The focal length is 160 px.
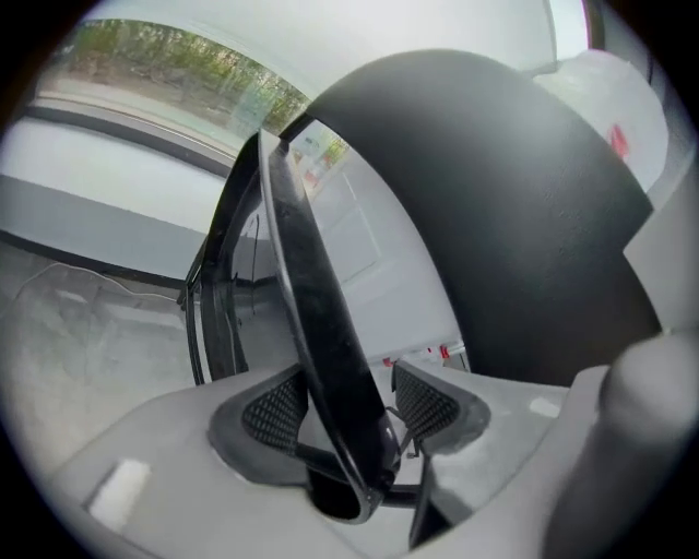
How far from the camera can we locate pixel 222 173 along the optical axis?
0.45 metres
